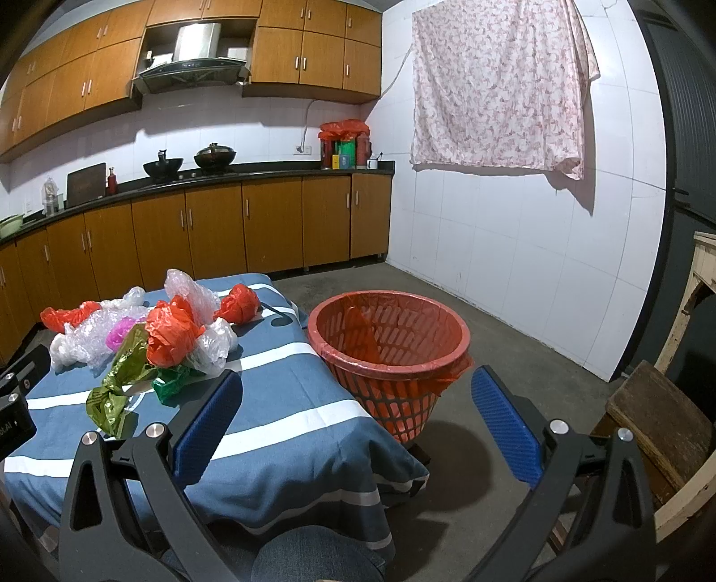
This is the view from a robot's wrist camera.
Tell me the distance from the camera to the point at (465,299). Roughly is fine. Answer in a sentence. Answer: That's 168 cm.
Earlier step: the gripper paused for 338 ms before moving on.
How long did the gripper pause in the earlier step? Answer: 338 ms
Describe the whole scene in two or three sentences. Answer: This is a kitchen with brown wooden cabinets, a dark countertop and a range hood along the back wall. In front, a surface covered with a blue and white striped cloth holds crumpled plastic bags, and a red plastic basket is beside it. A patterned cloth hangs on the white tiled wall to the right.
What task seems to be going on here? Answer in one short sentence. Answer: Someone seems to be sorting or clearing up a pile of plastic bags.
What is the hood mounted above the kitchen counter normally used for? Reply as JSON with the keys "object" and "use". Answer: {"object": "range hood", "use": "drawing away smoke, steam and cooking smells"}
